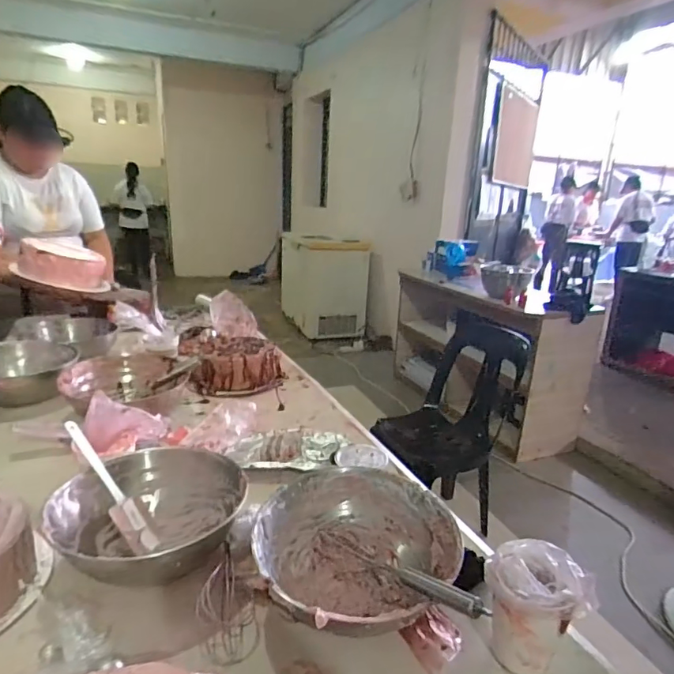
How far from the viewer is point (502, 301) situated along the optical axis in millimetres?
2130

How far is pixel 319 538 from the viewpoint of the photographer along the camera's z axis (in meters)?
0.624

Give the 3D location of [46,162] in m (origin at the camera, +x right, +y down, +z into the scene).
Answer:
(-1.003, -0.599, 1.714)

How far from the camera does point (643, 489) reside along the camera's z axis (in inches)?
75.82

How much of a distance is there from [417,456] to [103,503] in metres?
1.135

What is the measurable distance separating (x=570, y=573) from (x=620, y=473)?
185.0 cm

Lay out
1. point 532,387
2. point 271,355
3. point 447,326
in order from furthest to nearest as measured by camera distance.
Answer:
point 447,326 → point 532,387 → point 271,355

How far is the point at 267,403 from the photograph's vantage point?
3.593 feet

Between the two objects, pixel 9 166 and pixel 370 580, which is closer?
pixel 370 580

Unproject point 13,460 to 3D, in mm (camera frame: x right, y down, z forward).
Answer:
(-572, 219, 850)

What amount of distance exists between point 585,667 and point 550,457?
6.418ft

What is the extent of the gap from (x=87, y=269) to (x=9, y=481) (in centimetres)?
66.0

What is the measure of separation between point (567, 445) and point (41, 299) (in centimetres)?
224.9

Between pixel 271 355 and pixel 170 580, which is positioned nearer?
pixel 170 580

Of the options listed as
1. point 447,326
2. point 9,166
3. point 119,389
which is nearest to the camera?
point 119,389

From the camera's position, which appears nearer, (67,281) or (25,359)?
(25,359)

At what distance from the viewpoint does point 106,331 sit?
133.1 cm

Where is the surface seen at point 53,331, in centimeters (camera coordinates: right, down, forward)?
(-75.2, -1.2, 129.4)

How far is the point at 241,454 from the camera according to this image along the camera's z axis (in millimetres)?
858

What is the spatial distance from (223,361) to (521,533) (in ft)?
5.984

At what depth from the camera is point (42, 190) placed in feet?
5.675

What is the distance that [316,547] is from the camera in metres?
0.616

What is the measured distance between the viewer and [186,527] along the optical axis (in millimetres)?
671
